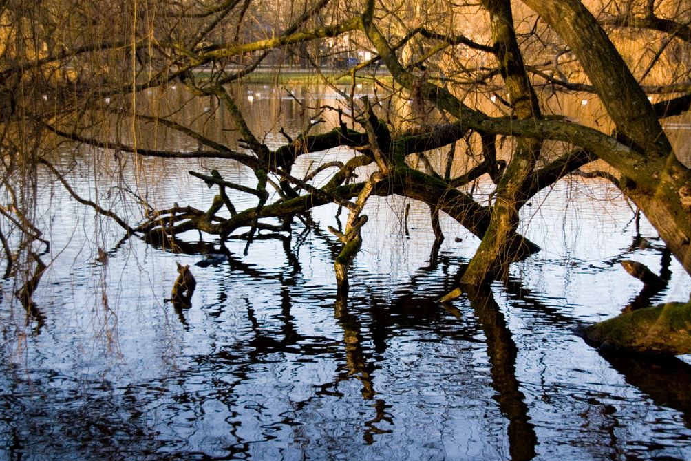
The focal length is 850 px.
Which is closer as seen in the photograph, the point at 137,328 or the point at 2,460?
the point at 2,460

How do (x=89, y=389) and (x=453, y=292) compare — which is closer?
(x=89, y=389)

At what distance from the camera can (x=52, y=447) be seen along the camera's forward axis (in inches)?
196

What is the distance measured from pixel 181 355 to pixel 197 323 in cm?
92

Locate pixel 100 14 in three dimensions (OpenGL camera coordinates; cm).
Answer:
(-152, 134, -528)

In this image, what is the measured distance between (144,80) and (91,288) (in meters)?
2.12

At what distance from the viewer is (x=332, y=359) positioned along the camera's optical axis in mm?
6630

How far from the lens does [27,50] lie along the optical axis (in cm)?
510

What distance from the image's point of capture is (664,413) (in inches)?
219

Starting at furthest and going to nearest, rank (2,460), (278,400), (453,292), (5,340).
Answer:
(453,292)
(5,340)
(278,400)
(2,460)

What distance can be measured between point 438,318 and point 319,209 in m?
6.18

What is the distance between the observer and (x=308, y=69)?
284 inches

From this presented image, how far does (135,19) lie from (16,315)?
3918 millimetres

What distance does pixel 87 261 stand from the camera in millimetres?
9278

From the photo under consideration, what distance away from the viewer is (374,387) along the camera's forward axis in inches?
238

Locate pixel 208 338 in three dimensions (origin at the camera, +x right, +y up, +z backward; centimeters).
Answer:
(-114, -91, -714)

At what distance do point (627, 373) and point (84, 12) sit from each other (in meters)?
4.52

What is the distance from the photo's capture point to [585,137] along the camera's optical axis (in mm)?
6387

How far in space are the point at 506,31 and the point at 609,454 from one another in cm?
450

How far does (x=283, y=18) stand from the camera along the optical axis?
713 cm

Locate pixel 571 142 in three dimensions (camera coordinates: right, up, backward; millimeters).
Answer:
(1734, 673, -6535)

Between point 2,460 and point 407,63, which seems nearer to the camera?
point 2,460

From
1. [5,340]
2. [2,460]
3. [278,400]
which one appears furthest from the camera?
[5,340]
